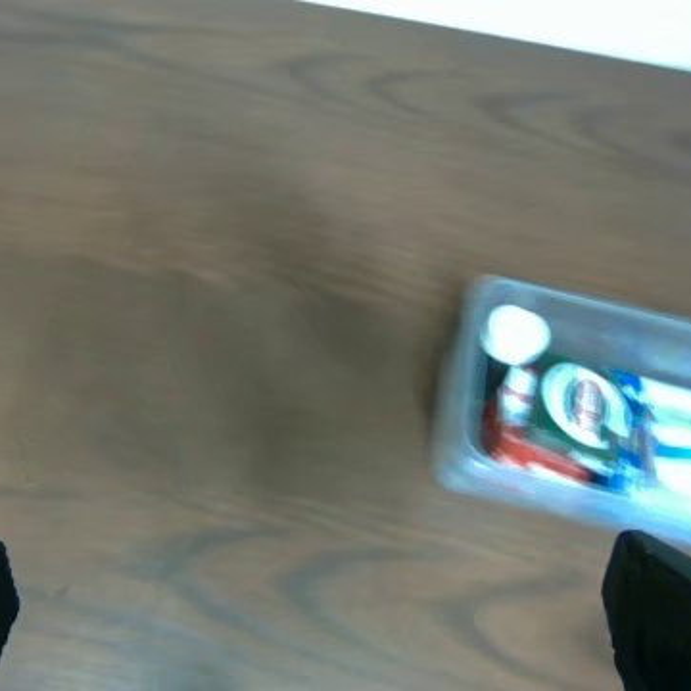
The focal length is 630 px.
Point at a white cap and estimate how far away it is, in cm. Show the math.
Position in the image: (517, 329)
Edges: (486, 325), (545, 348)
Apparent span = sqrt((545 - 486)^2 + (348 - 325)^2) = 63 px
True span ≈ 4.1 cm
Depth = focal length * true span / apparent span = 630 * 4.1 / 63 = 41.0 cm
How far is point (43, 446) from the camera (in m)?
0.447
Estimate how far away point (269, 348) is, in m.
0.491
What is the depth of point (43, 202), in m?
0.532
